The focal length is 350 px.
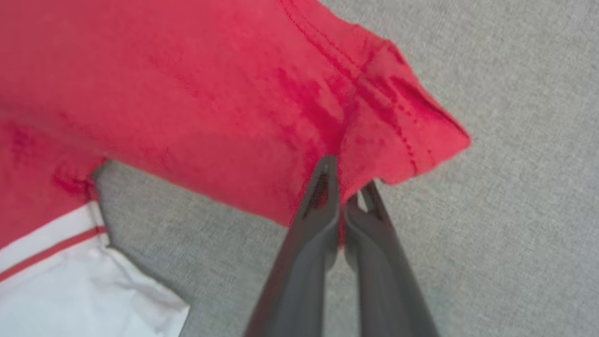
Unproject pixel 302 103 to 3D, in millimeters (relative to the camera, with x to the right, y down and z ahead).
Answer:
(1, -29, 158)

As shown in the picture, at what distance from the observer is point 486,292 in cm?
17.6

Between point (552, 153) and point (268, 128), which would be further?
point (552, 153)

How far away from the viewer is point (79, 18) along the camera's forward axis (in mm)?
152

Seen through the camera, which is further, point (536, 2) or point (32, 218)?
point (536, 2)

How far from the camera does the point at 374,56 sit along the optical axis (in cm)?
16.1

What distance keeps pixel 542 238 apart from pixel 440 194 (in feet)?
0.207

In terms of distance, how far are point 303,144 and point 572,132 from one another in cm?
15.3

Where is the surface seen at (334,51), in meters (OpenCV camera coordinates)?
(0.016, -0.055, 0.160)

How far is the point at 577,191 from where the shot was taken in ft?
0.595

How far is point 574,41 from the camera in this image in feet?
0.600

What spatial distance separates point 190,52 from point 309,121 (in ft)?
0.201

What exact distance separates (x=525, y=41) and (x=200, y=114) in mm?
177

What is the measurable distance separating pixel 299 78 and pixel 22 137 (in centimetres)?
12.5

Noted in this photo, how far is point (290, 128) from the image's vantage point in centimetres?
15.8

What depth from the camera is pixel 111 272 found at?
0.536ft

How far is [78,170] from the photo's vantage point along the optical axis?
15.9 cm

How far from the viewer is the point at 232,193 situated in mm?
161

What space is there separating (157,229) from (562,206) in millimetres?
206

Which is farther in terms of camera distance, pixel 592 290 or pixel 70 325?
pixel 592 290

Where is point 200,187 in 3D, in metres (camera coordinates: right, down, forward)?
(-0.044, 0.008, 0.161)
